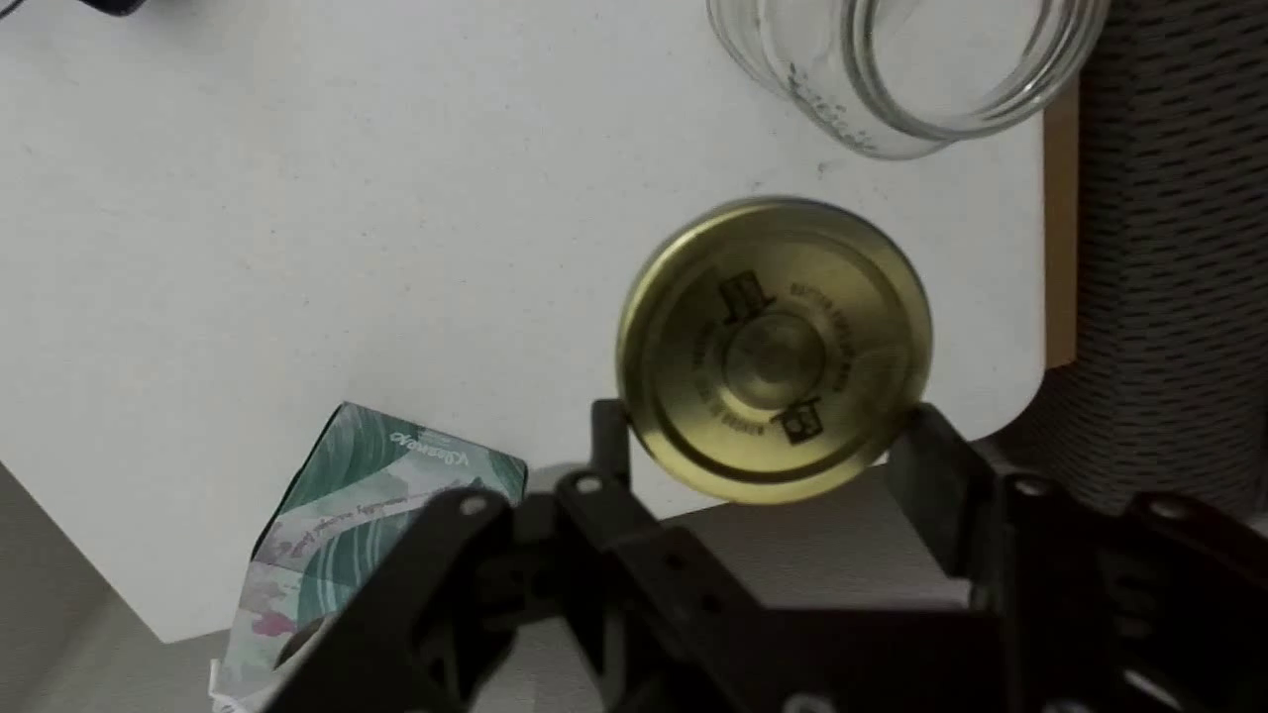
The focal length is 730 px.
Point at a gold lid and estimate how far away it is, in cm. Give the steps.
Pixel: (777, 338)
Edges: (617, 350), (930, 350)
Size in pixels = 930 - 617 = 313 px
Physical size ≈ 6.6 cm
Depth = focal length × physical size / size in pixels = 730 × 6.6 / 313 = 15.4 cm
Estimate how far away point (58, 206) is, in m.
0.358
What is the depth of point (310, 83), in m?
0.335
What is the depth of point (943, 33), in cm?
34.0
